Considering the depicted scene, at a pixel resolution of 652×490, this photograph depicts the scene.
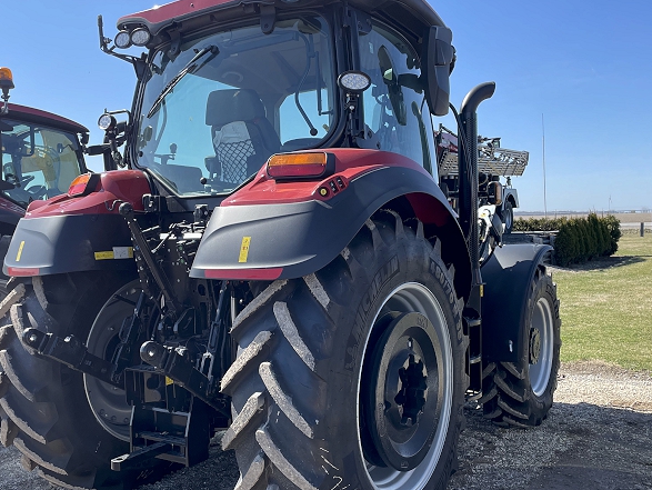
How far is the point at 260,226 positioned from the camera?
206 centimetres

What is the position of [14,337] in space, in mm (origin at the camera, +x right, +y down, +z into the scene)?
(-1473, 436, 2743)

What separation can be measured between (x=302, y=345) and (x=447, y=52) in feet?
5.95

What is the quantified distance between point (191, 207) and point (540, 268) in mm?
2764

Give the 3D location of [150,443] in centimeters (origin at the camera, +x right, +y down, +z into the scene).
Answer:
(-83, 94, 274)

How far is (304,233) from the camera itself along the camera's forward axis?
2.01 m

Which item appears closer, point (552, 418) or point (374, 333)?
point (374, 333)

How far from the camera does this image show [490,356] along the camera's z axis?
3.97 metres

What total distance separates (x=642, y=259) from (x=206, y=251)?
20.1 meters

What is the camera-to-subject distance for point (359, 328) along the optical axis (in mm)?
2101

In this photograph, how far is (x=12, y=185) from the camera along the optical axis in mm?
5710

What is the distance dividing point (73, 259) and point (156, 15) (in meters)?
1.37

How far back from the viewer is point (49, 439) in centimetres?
269

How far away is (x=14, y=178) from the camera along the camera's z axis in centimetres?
576

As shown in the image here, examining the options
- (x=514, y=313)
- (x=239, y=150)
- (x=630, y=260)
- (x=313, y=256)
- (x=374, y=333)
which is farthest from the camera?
(x=630, y=260)

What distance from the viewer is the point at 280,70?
2875mm

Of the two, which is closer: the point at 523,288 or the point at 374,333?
the point at 374,333

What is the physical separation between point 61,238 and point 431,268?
1.71 metres

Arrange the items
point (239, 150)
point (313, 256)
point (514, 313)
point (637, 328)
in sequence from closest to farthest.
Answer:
point (313, 256), point (239, 150), point (514, 313), point (637, 328)

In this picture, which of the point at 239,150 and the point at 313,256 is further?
the point at 239,150

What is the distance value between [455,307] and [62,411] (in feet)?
6.37

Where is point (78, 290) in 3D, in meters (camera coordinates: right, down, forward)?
(-1.21, 0.22, 2.85)

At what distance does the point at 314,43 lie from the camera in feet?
9.13
